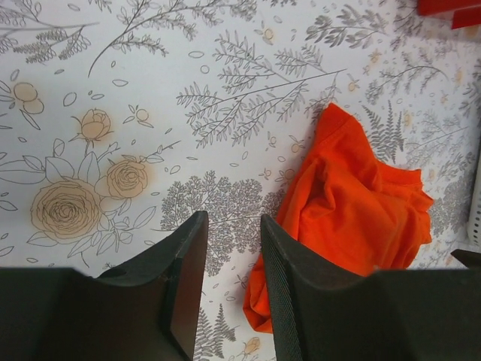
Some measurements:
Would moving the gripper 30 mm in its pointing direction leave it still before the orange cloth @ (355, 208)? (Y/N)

Y

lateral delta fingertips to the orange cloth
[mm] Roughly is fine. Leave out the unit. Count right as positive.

+107

